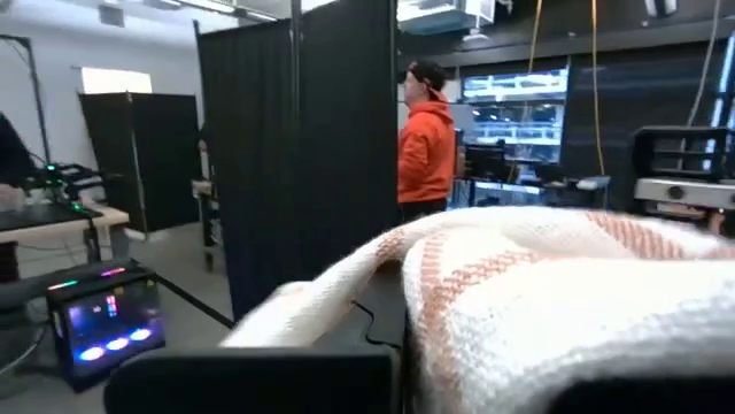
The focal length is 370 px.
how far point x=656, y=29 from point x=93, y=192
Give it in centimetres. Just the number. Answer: 493.4
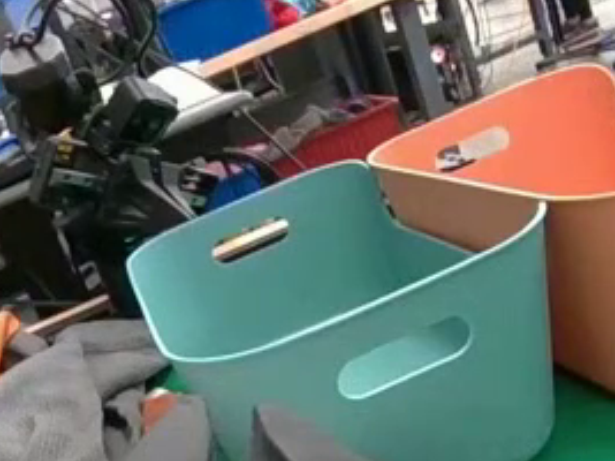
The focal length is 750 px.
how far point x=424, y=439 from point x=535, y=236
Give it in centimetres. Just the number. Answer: 10.2
